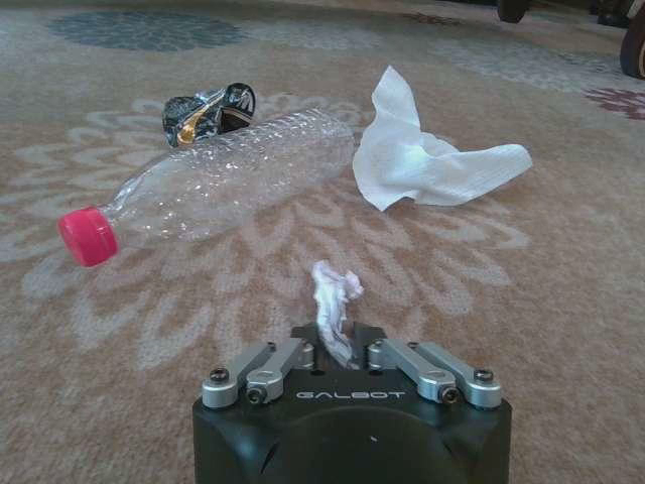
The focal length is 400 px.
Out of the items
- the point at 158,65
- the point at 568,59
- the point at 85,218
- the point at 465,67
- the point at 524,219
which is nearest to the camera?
the point at 85,218

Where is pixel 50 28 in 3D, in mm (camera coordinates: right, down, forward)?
(-483, -391, 707)

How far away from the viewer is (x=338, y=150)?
1.106 feet

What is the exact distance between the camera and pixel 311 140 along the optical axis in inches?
12.38

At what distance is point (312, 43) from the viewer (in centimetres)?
80.0

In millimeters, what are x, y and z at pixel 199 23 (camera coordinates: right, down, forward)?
(-261, -484, 857)

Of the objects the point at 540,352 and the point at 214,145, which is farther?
the point at 214,145

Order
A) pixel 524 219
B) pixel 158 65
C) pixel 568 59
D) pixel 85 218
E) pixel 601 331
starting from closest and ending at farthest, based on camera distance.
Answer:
pixel 85 218
pixel 601 331
pixel 524 219
pixel 158 65
pixel 568 59

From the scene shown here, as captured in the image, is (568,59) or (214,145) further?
(568,59)

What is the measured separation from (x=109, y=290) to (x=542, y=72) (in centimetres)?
87.9

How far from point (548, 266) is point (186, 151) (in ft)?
0.88

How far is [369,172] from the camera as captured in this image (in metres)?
0.34

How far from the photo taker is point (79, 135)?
1.269ft

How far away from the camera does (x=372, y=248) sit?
11.25 inches

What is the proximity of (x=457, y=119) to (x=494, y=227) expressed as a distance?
0.824 feet

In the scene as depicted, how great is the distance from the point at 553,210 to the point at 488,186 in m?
0.07

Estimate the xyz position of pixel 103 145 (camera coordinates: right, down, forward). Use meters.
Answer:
(-0.205, -0.095, 0.374)

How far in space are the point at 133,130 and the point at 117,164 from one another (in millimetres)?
76

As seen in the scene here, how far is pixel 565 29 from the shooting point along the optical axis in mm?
1312

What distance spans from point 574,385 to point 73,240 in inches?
10.97

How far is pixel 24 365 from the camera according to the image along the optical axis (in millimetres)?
189

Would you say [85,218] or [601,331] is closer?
[85,218]

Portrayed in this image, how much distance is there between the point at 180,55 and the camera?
2.120 ft
